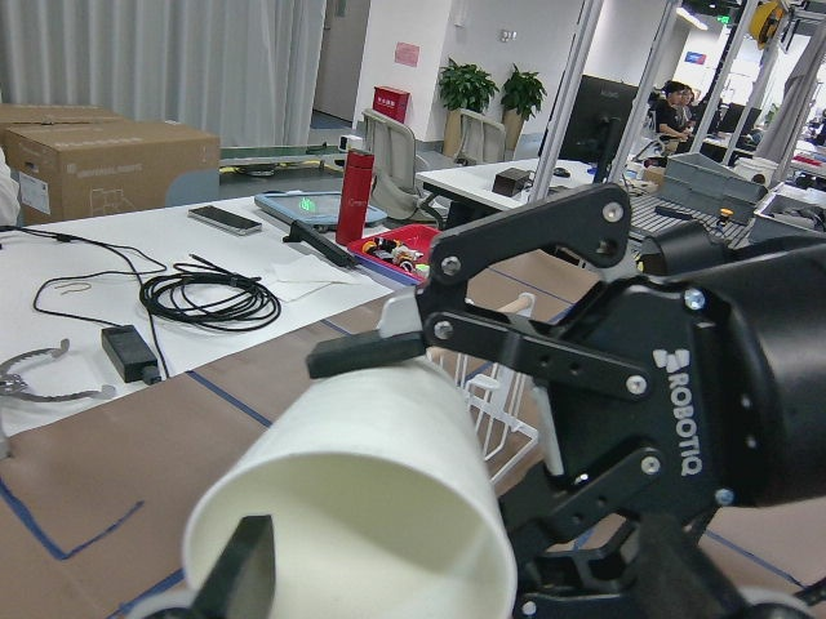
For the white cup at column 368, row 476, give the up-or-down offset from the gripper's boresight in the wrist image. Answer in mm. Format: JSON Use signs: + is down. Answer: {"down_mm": -15}
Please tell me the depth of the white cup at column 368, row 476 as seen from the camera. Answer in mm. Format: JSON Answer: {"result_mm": 157}
